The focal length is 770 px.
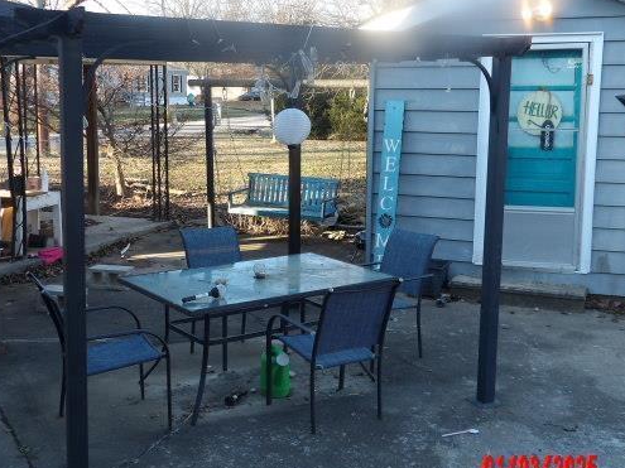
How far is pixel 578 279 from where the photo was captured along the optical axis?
7045mm

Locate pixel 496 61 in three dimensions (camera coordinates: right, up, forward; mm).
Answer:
(1073, 1007, 4463)

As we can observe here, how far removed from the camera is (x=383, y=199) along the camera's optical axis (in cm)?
759

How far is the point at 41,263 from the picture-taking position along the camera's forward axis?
317 inches

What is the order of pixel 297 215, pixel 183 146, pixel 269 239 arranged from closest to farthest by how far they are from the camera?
pixel 297 215 < pixel 269 239 < pixel 183 146

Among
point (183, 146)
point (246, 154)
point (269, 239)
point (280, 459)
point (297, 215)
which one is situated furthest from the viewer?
point (246, 154)

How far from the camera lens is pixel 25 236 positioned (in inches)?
319

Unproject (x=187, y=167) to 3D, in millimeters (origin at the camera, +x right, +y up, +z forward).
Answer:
(-2743, 1469, 16820)

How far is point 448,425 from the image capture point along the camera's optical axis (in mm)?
4370

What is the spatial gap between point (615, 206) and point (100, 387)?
4686 mm

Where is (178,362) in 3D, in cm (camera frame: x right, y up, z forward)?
(-94, -91, 540)

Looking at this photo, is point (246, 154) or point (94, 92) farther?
point (246, 154)

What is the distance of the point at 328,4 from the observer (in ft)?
62.1

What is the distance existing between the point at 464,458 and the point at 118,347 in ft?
6.57

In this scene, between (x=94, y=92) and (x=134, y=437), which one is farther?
(x=94, y=92)

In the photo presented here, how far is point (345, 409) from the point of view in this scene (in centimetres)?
460

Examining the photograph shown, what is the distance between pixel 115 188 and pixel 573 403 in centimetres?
1034

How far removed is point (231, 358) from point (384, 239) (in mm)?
2625

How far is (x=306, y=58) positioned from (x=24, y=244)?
4.95 meters

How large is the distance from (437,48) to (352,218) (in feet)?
19.4

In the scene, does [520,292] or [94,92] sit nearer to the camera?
[520,292]

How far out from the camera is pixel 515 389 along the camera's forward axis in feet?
16.3

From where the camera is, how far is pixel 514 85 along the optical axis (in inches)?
281
